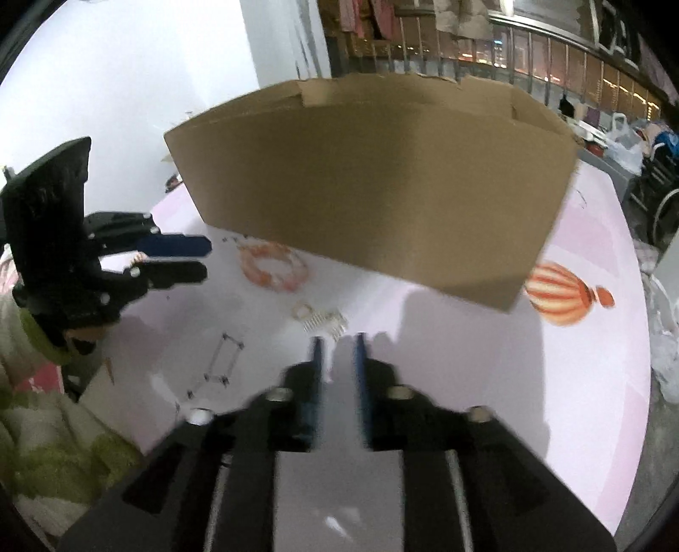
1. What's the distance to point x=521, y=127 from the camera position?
About 2.6 in
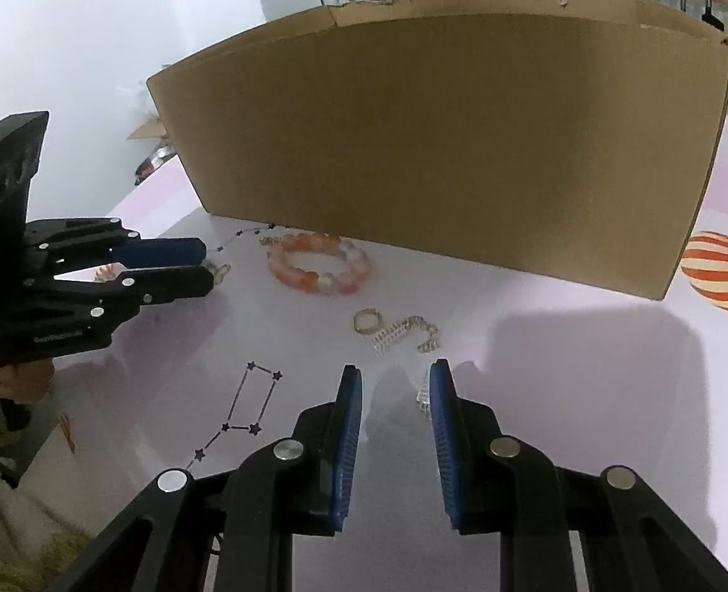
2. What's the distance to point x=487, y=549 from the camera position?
About 3.9 in
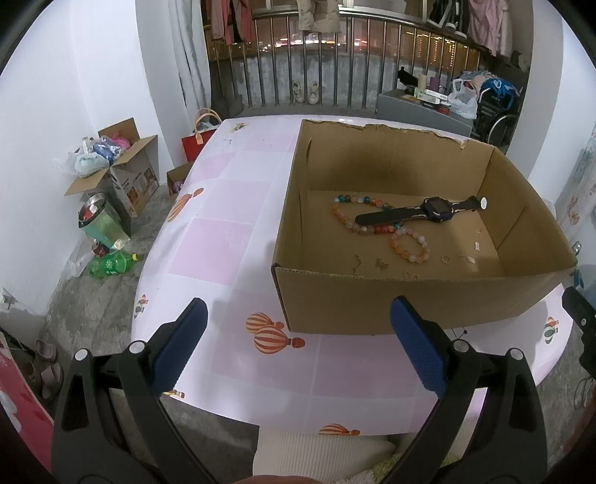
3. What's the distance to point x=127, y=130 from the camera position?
About 36.1 in
